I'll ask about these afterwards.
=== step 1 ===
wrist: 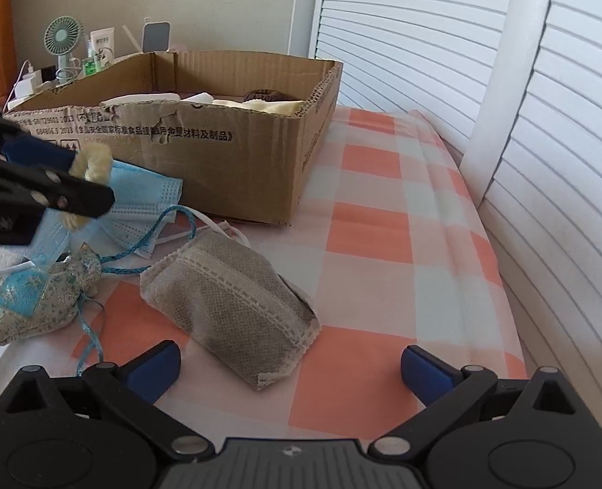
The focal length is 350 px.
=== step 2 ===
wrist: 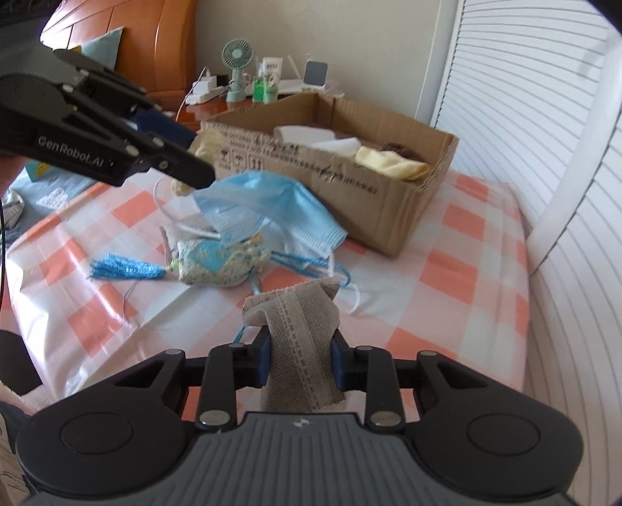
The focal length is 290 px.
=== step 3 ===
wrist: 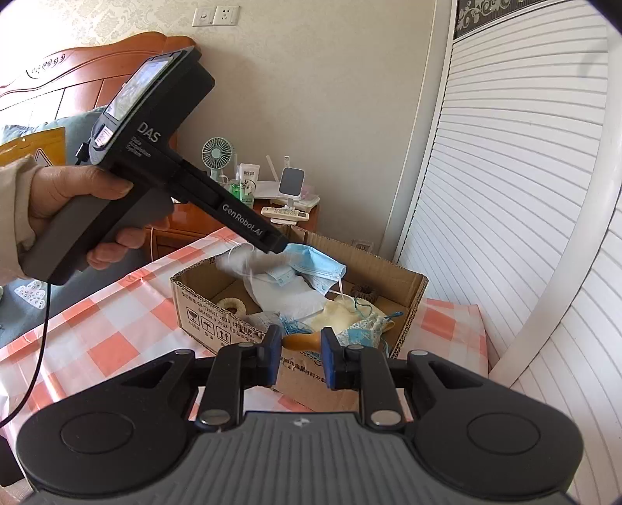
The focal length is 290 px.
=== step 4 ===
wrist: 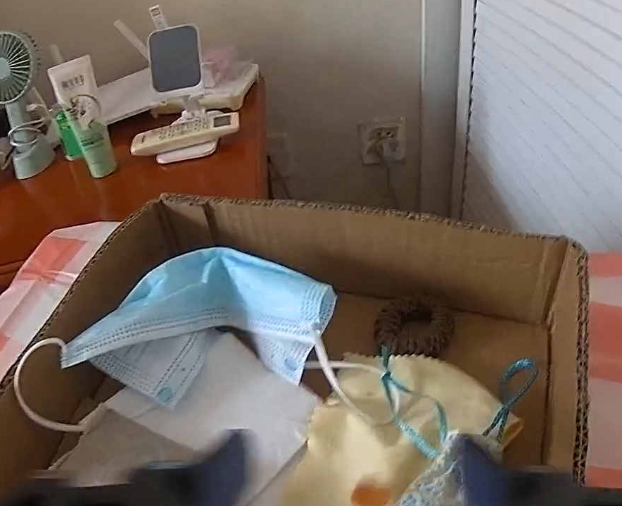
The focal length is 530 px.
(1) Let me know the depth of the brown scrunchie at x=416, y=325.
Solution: Approximately 27.8 cm
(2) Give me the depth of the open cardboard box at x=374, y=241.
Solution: Approximately 28.5 cm
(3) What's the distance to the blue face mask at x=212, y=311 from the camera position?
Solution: Approximately 27.4 cm
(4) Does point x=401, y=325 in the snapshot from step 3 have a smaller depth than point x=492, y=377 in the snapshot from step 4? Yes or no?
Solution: No
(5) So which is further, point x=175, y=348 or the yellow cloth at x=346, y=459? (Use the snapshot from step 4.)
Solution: Point x=175, y=348
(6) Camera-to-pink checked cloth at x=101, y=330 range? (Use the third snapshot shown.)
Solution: Approximately 31.2 cm
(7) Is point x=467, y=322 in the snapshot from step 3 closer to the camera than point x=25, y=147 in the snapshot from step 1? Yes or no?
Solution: No
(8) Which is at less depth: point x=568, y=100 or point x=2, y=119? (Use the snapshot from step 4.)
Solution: Point x=568, y=100
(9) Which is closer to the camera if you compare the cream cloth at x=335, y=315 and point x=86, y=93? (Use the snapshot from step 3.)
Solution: The cream cloth at x=335, y=315
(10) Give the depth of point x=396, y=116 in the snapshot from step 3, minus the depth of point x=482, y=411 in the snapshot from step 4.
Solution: 65.2 cm
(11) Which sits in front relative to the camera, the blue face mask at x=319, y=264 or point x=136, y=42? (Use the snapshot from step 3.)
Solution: The blue face mask at x=319, y=264
